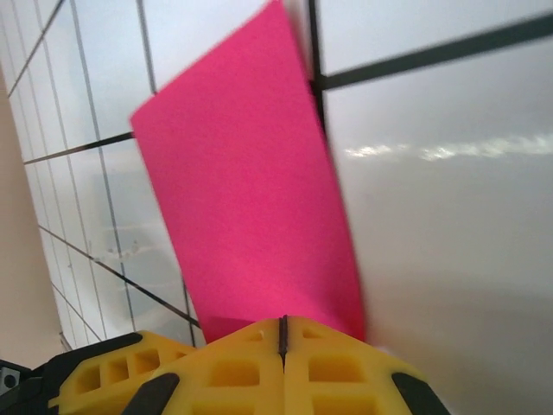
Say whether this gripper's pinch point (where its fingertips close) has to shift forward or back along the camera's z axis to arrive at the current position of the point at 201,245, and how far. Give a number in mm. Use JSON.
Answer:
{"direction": "forward", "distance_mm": 54}

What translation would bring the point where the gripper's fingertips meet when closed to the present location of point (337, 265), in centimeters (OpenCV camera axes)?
(1.5, -1.9, 0.5)

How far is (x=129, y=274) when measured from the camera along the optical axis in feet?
0.808

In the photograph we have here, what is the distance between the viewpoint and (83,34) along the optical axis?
0.714 feet

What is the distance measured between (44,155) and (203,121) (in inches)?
14.36

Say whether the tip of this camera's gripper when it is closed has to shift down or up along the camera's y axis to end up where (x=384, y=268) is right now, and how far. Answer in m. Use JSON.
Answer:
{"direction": "up", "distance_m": 0.020}

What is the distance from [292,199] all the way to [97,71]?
7.09 inches

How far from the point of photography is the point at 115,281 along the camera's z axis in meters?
0.278

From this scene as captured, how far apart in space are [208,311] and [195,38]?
0.114 metres

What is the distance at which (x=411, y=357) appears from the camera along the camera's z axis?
0.087 m

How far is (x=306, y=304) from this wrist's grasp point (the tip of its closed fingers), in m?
0.019

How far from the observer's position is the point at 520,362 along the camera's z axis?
0.223ft

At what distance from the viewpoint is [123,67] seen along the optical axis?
0.593ft

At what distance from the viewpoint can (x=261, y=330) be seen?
8.1 cm

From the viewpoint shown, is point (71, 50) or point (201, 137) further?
point (71, 50)

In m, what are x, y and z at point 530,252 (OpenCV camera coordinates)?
(0.047, 0.008, 0.063)

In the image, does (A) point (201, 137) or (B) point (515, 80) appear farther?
(A) point (201, 137)

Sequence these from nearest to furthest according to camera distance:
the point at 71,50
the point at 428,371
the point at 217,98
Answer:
the point at 428,371
the point at 217,98
the point at 71,50

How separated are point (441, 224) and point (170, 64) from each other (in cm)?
12.6

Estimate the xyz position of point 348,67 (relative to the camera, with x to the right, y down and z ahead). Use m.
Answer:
(0.018, -0.035, 0.083)

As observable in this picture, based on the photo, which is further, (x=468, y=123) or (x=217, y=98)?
(x=217, y=98)

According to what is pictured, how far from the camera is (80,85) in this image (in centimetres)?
24.2

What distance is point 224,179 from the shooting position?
0.127 metres

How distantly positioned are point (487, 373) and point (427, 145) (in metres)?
0.051

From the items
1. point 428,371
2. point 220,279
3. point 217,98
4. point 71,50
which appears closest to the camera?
point 428,371

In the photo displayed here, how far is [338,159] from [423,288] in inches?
1.51

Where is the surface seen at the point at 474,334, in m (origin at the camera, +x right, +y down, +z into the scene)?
(0.043, 0.027, 0.074)
